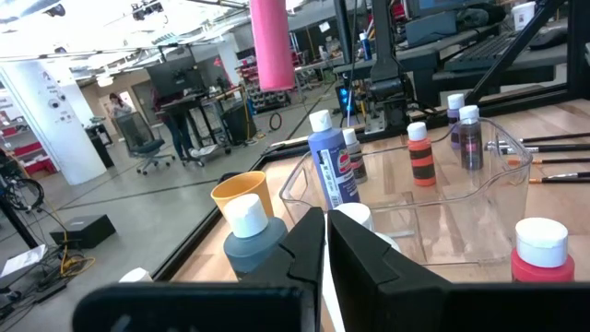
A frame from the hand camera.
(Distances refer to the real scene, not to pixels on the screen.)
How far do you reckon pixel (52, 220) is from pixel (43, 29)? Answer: Looks like 2.57 m.
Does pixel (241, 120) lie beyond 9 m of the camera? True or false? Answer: False
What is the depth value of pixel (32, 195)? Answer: 3.27 m from the camera.
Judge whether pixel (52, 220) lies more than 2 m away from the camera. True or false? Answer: True
